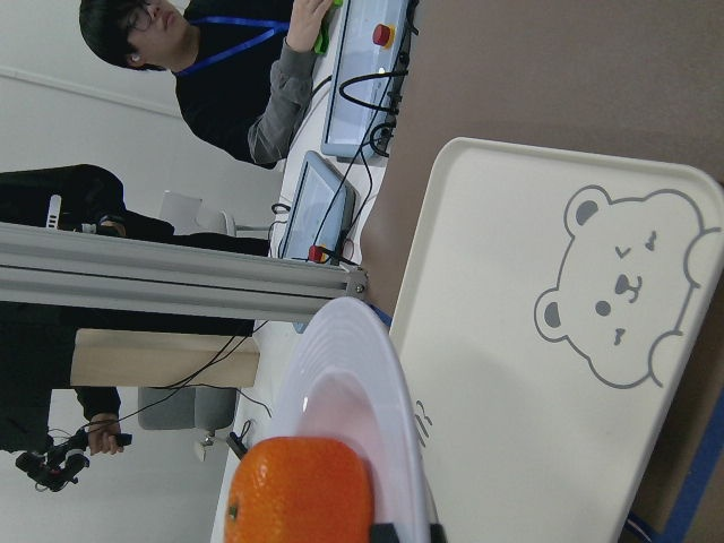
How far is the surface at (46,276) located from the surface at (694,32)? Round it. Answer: 0.49 m
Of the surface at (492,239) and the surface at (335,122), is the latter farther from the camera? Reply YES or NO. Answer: YES
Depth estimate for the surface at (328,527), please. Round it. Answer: 0.17 m
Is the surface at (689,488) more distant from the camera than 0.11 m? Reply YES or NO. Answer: YES
